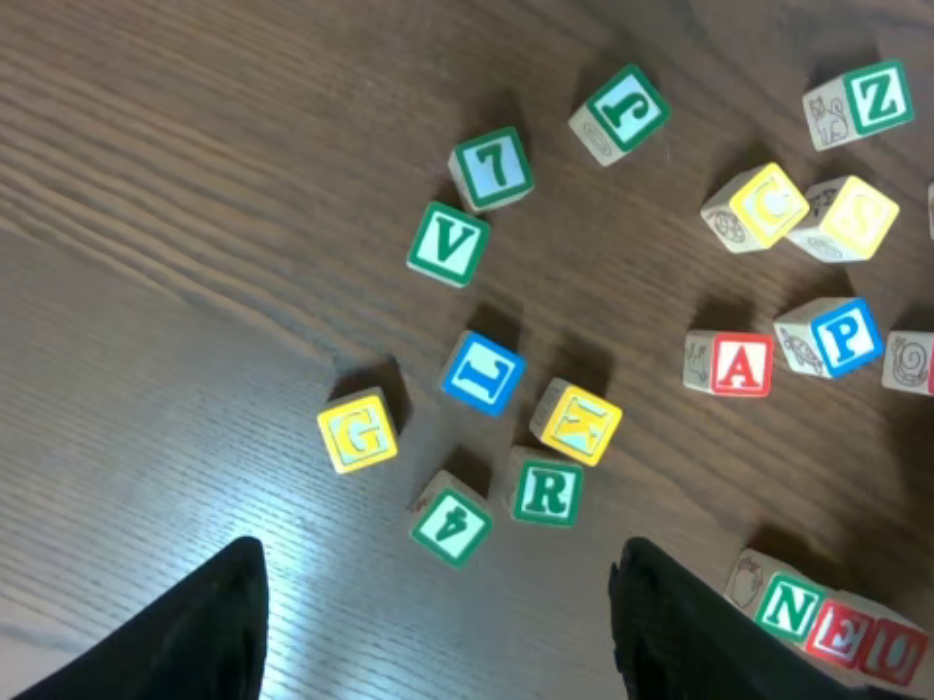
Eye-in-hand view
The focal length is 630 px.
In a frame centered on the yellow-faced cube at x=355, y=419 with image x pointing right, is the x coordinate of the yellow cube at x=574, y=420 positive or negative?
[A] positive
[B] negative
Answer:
[A] positive
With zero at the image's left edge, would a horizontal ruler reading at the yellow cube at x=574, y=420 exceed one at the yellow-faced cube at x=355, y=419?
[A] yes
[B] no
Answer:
[A] yes
